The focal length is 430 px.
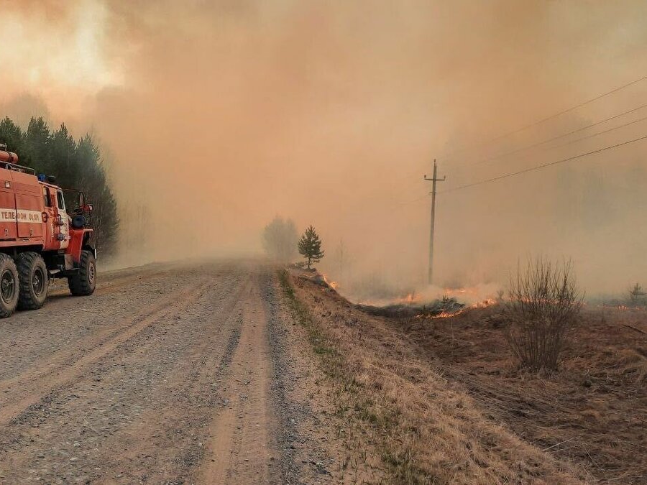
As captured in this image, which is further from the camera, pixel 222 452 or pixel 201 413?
pixel 201 413

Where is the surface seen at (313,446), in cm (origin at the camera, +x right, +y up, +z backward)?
(-11, -213, -453)

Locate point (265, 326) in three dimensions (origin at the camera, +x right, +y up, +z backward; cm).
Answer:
(-150, -216, -1105)

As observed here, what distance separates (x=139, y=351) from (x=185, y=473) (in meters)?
4.62

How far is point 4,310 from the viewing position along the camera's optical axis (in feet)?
34.1

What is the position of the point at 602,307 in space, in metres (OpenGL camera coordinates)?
(17.22, -4.02, -27.96)

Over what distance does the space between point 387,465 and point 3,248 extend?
1171cm

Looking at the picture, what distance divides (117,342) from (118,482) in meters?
5.47

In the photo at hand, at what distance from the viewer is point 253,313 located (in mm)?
12865

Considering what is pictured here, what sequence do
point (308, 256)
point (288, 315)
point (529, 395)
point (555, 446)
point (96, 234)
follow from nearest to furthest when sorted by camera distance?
1. point (555, 446)
2. point (529, 395)
3. point (288, 315)
4. point (96, 234)
5. point (308, 256)

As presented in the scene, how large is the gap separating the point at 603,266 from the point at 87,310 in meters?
88.6

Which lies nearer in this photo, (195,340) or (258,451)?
(258,451)

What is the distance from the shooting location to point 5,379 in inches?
235

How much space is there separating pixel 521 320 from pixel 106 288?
15.2m

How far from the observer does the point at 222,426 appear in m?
4.85

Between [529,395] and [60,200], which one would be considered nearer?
[529,395]

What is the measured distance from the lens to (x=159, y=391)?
5854 millimetres

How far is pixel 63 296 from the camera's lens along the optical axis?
1508cm

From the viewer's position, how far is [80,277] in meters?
14.9

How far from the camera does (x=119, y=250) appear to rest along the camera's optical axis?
50268 millimetres

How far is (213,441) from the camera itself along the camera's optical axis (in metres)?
4.46

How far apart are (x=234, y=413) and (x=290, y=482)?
5.50ft

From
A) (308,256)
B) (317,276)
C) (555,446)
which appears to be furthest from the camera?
(308,256)
